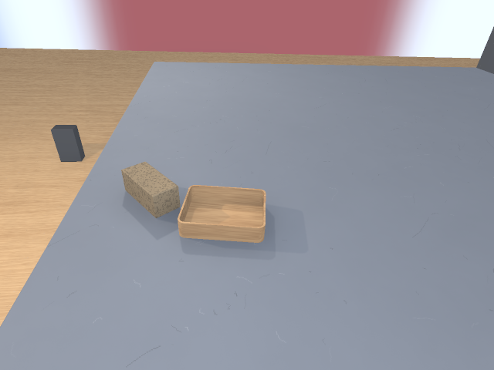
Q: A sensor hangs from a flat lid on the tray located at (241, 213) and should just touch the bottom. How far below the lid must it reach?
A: 17 mm.
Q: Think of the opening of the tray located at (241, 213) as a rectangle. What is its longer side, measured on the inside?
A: 81 mm.
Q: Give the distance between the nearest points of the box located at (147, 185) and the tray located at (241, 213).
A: 8 mm.
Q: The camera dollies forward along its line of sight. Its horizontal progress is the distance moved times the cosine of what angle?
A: 34°.
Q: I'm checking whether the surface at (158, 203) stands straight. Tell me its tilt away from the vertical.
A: 0°.
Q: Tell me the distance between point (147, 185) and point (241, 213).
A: 103 mm.
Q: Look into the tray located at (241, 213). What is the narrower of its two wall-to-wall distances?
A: 62 mm.
